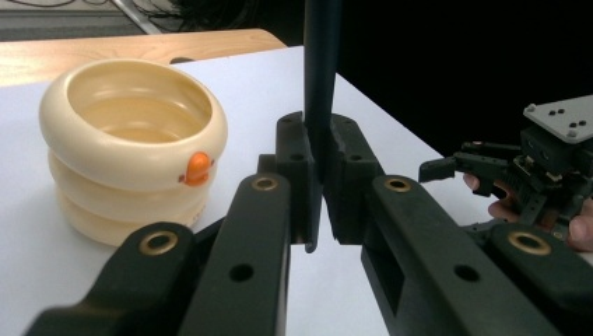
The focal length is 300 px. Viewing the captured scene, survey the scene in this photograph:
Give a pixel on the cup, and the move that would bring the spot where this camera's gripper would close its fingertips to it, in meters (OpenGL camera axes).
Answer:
(132, 150), offset (-0.088, 0.004, -0.045)

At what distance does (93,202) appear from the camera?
0.571 ft

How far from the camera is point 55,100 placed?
0.156m

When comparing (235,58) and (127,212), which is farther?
(235,58)

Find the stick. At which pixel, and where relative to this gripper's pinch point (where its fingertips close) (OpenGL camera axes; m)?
[320,66], offset (0.003, 0.026, 0.017)

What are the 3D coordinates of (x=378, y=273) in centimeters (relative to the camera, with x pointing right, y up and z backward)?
(2.2, -2.8, -8.0)

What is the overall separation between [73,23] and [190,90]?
1.622 meters

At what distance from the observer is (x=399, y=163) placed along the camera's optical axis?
0.438m

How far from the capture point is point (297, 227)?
0.091 meters

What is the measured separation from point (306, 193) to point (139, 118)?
7.39 inches

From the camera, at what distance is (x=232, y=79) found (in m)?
0.413

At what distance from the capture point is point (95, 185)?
0.165 metres

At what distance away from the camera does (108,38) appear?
399mm

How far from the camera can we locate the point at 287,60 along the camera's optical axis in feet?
1.689

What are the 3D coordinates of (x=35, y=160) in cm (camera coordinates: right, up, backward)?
(-20.0, 0.6, -23.1)

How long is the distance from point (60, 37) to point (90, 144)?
61.21 inches

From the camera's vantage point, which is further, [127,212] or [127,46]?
[127,46]

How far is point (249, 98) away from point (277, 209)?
348 millimetres
